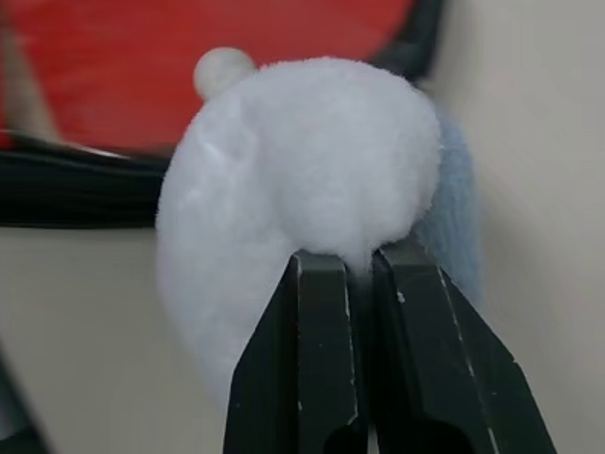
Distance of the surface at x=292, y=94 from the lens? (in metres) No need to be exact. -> 0.10 metres
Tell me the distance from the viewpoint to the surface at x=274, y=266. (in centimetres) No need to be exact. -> 10 centimetres
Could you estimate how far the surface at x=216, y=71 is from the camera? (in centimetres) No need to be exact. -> 13 centimetres
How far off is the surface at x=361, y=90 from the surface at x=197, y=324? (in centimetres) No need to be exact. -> 5 centimetres
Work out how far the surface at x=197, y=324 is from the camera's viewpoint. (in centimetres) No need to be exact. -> 11 centimetres
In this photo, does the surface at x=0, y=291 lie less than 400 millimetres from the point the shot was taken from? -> yes
